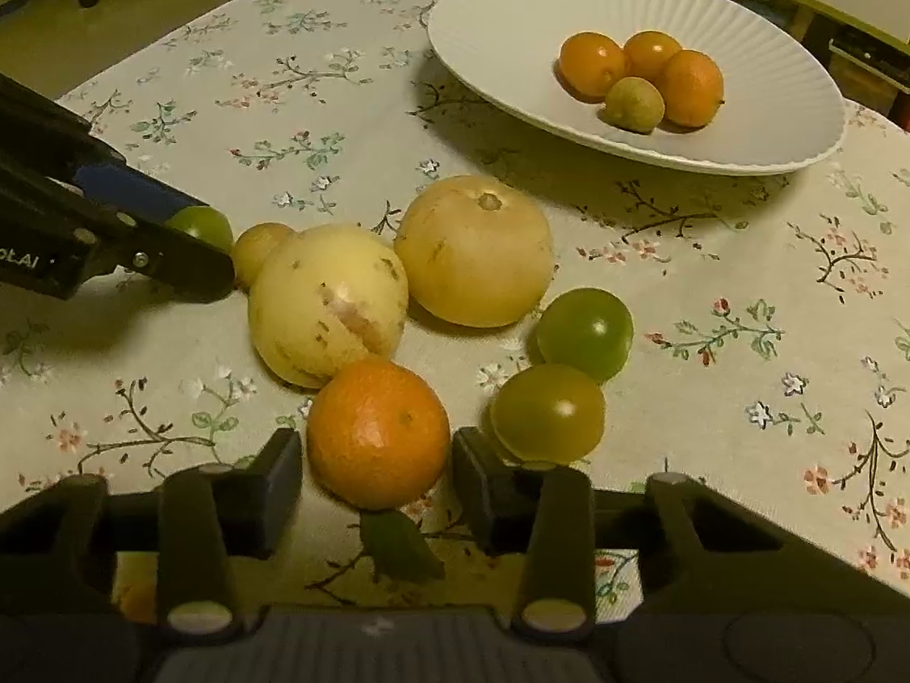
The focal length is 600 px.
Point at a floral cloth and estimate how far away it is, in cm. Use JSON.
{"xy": [826, 361], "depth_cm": 16.9}
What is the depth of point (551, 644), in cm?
5.1
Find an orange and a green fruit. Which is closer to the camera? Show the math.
Orange: pixel (378, 434), depth ≈ 14.4 cm
Green fruit: pixel (584, 328), depth ≈ 17.1 cm
Depths: 14.4 < 17.1
Closer to the camera: orange
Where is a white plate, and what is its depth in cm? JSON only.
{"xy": [499, 29], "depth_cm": 29.2}
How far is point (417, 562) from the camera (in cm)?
14.9
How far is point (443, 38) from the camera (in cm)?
26.0
